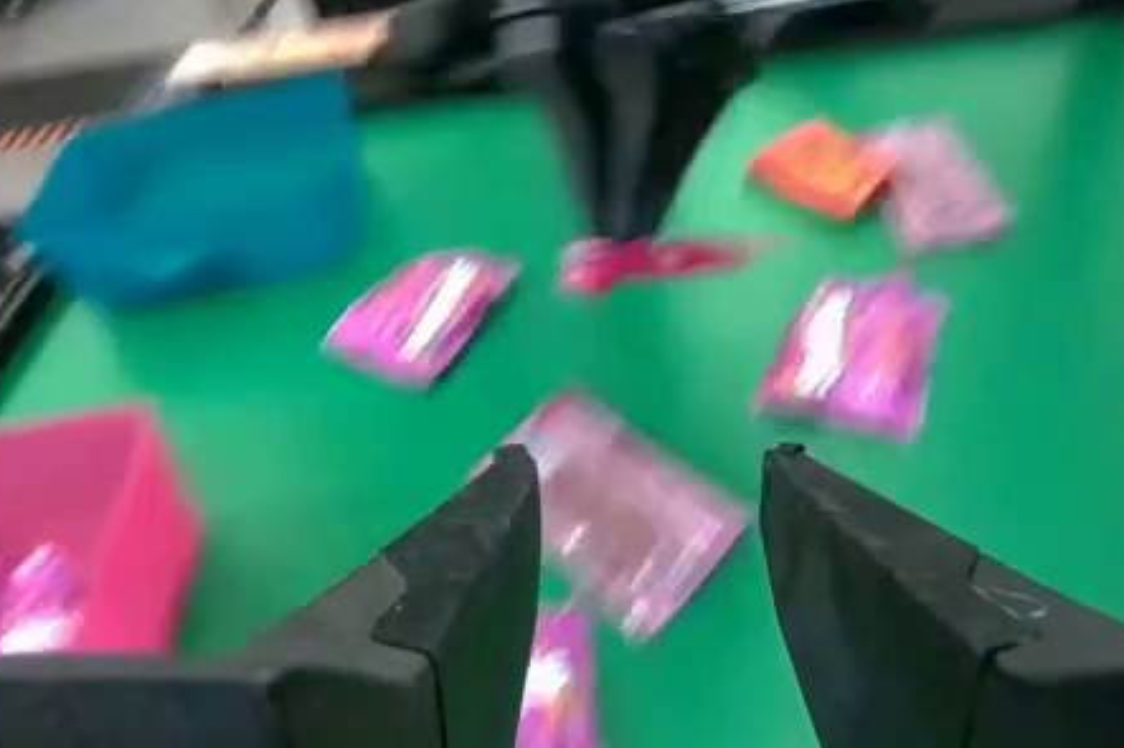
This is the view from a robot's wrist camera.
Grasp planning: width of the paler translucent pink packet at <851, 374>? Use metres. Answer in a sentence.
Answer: Width-wise, the paler translucent pink packet at <851, 374> comes in at 0.064 m.
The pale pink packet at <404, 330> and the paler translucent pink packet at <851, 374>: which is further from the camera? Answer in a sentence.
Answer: Of the two, the pale pink packet at <404, 330> and the paler translucent pink packet at <851, 374>, the farther is the pale pink packet.
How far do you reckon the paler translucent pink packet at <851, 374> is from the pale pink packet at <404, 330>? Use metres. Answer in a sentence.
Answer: Going straight from the paler translucent pink packet at <851, 374> to the pale pink packet at <404, 330> covers 0.224 m.
